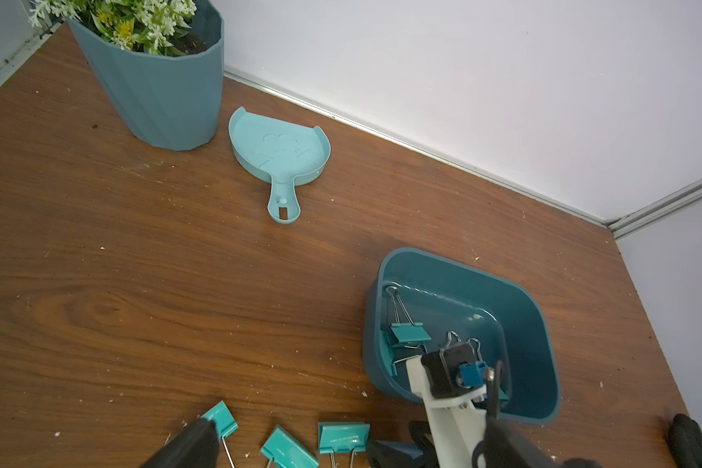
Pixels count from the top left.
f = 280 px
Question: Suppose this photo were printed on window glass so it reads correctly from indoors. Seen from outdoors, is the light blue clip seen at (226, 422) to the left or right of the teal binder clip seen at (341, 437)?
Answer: right

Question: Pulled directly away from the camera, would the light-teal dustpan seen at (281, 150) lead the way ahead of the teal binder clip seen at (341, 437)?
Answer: yes

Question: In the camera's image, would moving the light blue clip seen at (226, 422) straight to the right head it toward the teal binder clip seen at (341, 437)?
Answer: yes

